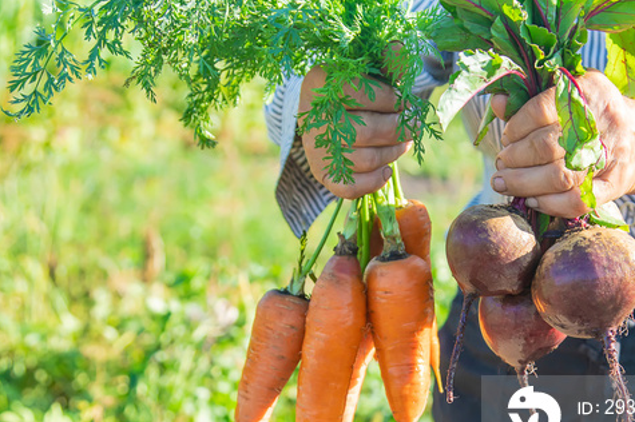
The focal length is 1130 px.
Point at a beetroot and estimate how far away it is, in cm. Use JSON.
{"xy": [594, 297], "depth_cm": 73.4}
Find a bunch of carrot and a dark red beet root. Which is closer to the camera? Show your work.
Bunch of carrot: pixel (346, 334), depth ~ 88.4 cm
Dark red beet root: pixel (488, 261), depth ~ 75.5 cm
Compare the depths: 75.5 < 88.4
Answer: dark red beet root
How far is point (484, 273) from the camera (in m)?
0.759
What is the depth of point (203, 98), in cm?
84.5
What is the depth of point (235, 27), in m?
0.791
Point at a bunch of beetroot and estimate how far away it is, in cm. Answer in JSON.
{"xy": [544, 291], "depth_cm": 74.4}
